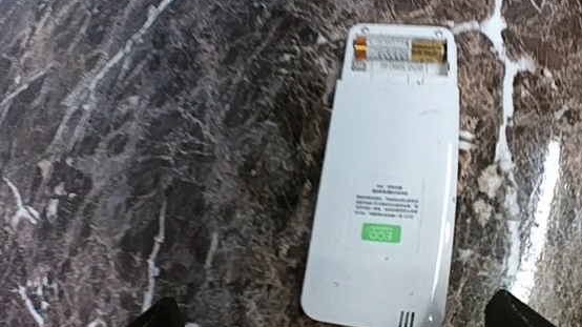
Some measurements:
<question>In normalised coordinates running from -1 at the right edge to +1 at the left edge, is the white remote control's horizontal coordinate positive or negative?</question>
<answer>negative</answer>
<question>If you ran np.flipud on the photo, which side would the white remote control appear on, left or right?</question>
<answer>right</answer>
